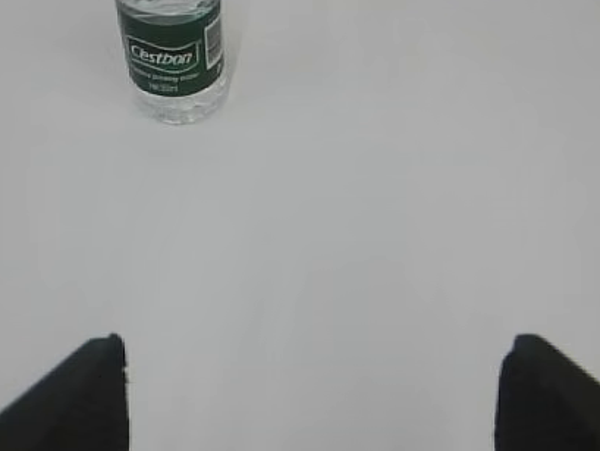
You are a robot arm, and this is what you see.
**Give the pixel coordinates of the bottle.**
(169, 8)

